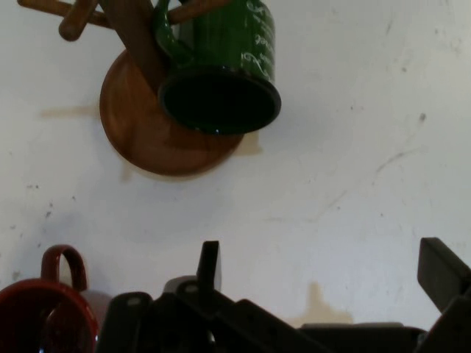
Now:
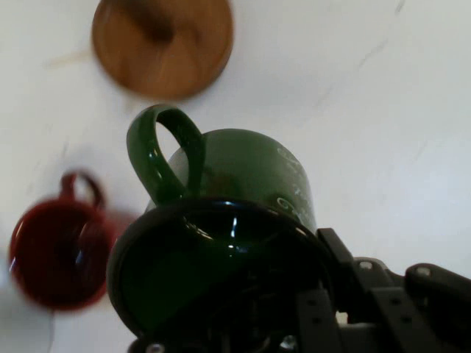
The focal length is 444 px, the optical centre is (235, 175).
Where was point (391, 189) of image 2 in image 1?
[407, 289]
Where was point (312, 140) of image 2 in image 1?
[330, 224]
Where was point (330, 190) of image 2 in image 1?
[344, 280]
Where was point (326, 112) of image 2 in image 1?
[347, 197]
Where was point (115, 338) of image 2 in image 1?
out of view
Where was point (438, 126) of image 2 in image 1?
[460, 230]
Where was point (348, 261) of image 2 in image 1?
on the gripper
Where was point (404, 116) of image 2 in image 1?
[426, 215]
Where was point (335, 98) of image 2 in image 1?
[358, 185]
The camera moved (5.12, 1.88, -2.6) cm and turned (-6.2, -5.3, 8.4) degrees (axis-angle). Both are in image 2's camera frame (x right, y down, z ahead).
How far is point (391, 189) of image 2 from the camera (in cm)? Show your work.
Same point in image 1: (407, 289)
Lens distortion: small
Corrected for the turn = (407, 289) rotated by (6.2, 5.3, -8.4) degrees = (464, 213)
Parallax in x = 464 - 391 = 73 px
Pixels from centre = 464 - 235 = 229 px
Depth = (focal length * move right - pixels from centre * move ahead) / parallax = (444 * 5.12 - 229 * (-2.6)) / 73 = (2273.28 - (-595.4)) / 73 = 2868.68 / 73 = 39.3 cm
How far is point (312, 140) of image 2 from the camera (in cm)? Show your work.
Same point in image 1: (330, 224)
Lens distortion: small
Corrected for the turn = (330, 224) rotated by (6.2, 5.3, -8.4) degrees = (376, 159)
Parallax in x = 376 - 312 = 64 px
Pixels from centre = 376 - 235 = 141 px
Depth = (focal length * move right - pixels from centre * move ahead) / parallax = (444 * 5.12 - 141 * (-2.6)) / 64 = (2273.28 - (-366.6)) / 64 = 2639.88 / 64 = 41.2 cm
